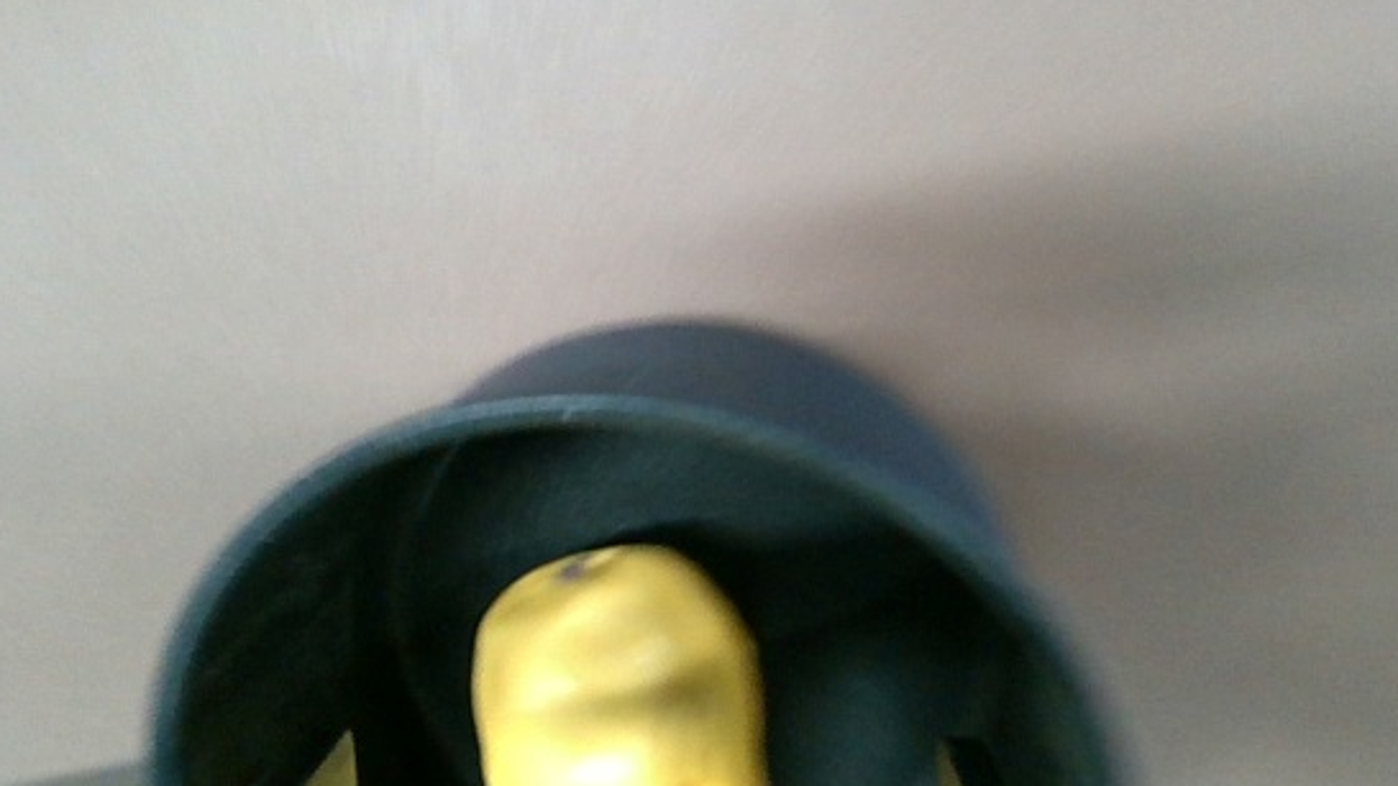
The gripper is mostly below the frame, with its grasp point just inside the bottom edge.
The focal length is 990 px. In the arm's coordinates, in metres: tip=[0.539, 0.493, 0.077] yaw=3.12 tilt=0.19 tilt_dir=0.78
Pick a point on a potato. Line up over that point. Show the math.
Potato: at (623, 725)
Spot straight below the gripper: (688, 655)
Error right in the image ≈ -0.012 m
Error up in the image ≈ -0.009 m
Image right, in the arm's axes = (cos(yaw), sin(yaw)) = (cos(3.12), sin(3.12)) = (-1.000, 0.022)
Image up, in the arm's axes = (-sin(yaw), cos(yaw)) = (-0.022, -1.000)
Move = error right · image right + error up · image up = -0.012 · (-1.000, 0.022) + (-0.009) · (-0.022, -1.000) = (0.012, 0.009) m
Target = tip + move = (0.539, 0.493) + (0.012, 0.009) = (0.551, 0.502) m
Length of the move = √(0.012² + 0.009²) = 0.015 m
Lined up before moving (within 0.02 m)? 0.015 < 0.02, so yes
